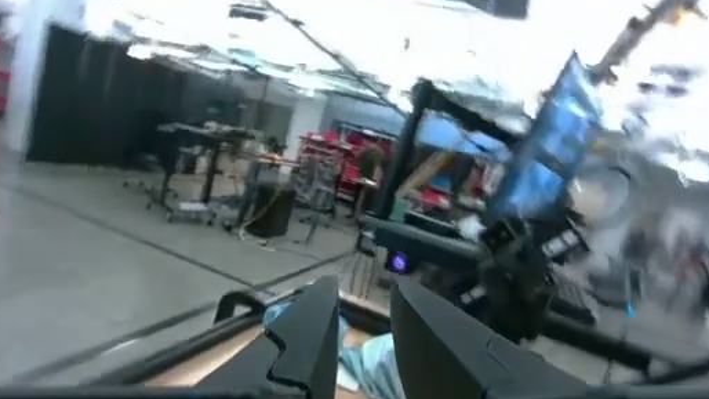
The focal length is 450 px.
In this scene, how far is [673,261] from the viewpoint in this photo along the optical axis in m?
4.303

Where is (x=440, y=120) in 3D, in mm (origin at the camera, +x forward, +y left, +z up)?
(1318, -245, 226)

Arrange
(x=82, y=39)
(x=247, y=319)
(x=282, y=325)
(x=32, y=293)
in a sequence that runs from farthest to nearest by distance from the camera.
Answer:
(x=82, y=39) → (x=32, y=293) → (x=247, y=319) → (x=282, y=325)

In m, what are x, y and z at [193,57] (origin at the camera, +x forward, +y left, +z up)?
(4.948, 1.809, 1.592)

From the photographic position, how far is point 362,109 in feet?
17.258

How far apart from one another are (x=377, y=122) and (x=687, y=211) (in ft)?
10.439

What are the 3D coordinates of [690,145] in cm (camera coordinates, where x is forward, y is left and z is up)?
(437.5, -312.7, 49.8)

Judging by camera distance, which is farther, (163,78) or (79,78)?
(163,78)

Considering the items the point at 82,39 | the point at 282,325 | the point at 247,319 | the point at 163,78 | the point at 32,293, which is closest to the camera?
the point at 282,325

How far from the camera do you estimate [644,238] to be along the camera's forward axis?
4.377 m

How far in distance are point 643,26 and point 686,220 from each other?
72.24 inches

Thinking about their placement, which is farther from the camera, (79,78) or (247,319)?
(79,78)

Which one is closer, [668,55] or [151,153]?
[668,55]

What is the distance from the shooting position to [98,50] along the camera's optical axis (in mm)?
4370

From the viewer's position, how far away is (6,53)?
168.18 inches

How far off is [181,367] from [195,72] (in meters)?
4.990

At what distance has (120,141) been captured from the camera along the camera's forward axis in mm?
4664

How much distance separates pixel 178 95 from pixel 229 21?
1.025m

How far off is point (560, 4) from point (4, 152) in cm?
577.4

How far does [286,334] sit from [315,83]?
5361 mm

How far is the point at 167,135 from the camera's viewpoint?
4.442 m

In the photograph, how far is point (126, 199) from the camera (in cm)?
417.4

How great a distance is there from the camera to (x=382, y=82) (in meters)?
5.089
